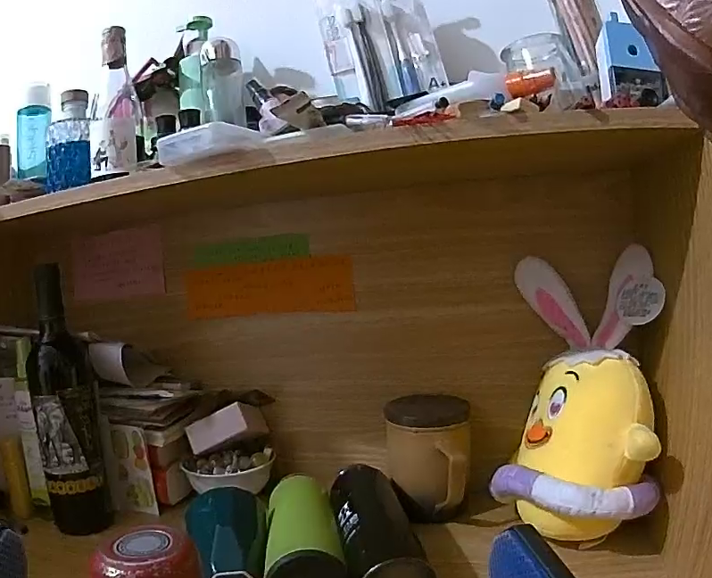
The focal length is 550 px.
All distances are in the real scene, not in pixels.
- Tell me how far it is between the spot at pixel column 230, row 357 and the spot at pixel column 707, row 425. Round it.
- 53 cm
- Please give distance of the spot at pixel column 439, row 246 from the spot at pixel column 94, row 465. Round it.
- 44 cm
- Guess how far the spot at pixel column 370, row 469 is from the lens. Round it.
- 54 cm
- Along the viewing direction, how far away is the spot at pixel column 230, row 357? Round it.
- 66 cm
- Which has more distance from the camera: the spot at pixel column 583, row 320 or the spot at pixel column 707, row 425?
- the spot at pixel column 583, row 320
